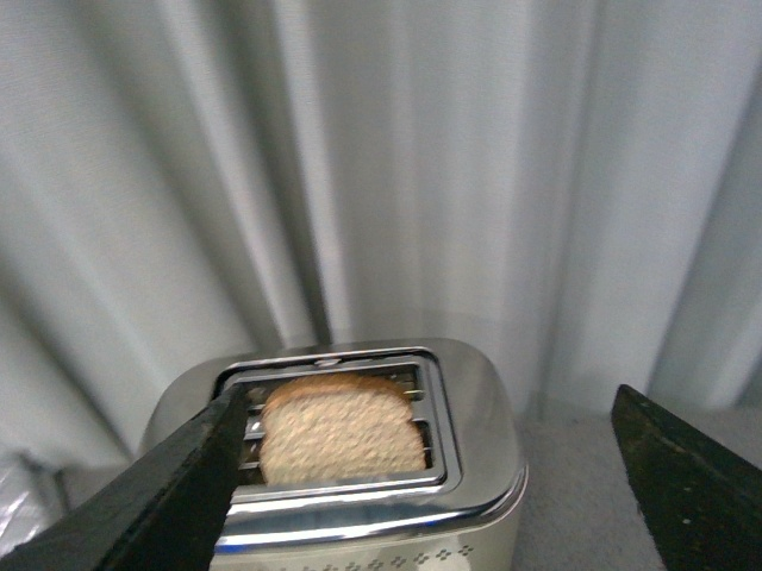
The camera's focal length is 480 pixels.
(1) Let's figure out how wide the bread at <344, 432> is. Tell me briefly.
Solution: The span of the bread at <344, 432> from edge to edge is 10.0 centimetres.
(2) Taking depth into account, what's the distance between the toaster at <478, 439> and the bread at <344, 432>? Tell me briefly.
Solution: The toaster at <478, 439> and the bread at <344, 432> sit about 8.7 centimetres from each other.
